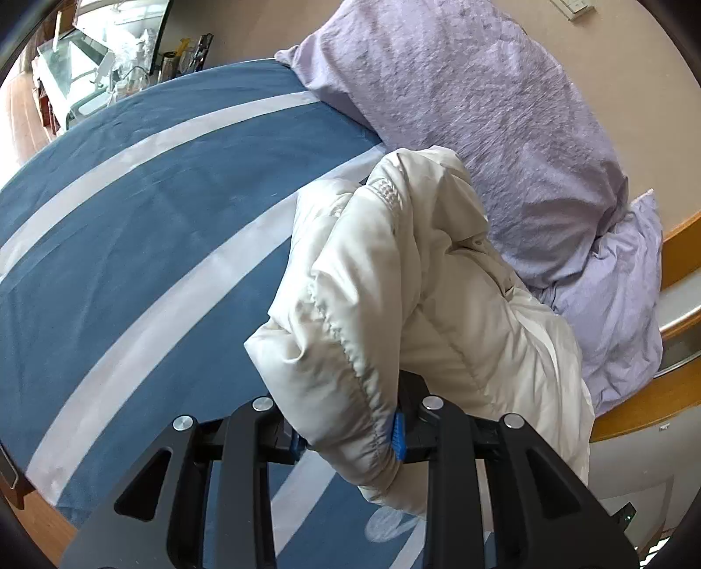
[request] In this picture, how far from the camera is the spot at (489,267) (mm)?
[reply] 195 mm
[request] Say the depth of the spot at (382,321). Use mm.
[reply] 78 mm
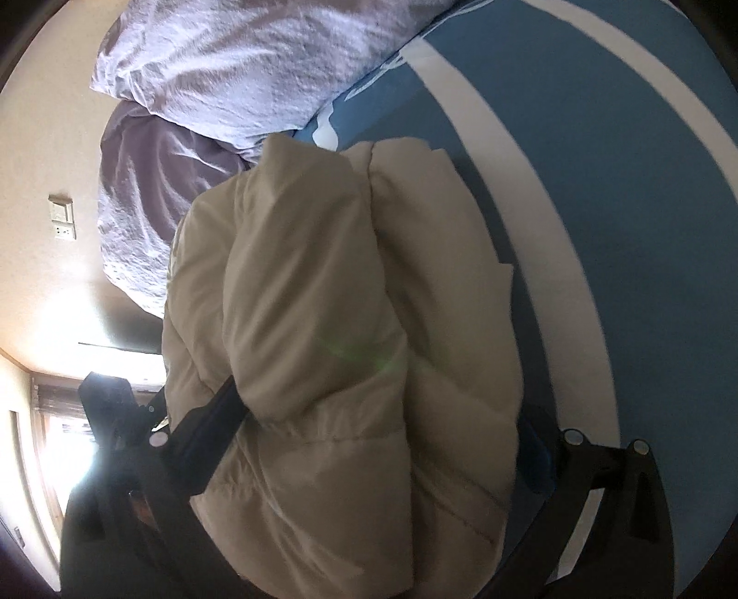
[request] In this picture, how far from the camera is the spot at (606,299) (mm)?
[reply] 85 mm
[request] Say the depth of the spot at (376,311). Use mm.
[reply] 82 mm
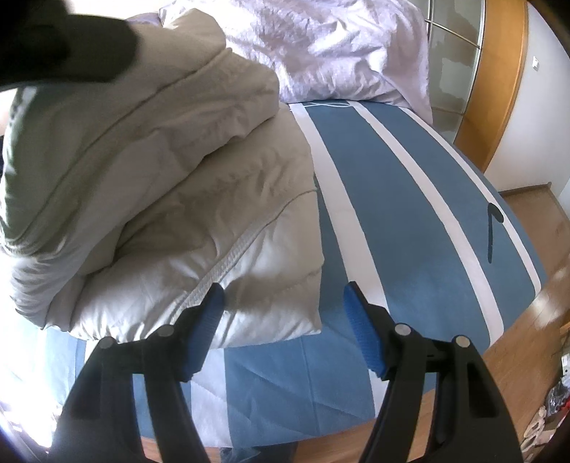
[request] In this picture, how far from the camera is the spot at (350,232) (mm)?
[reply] 199 mm
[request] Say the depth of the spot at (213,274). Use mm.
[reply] 120 mm
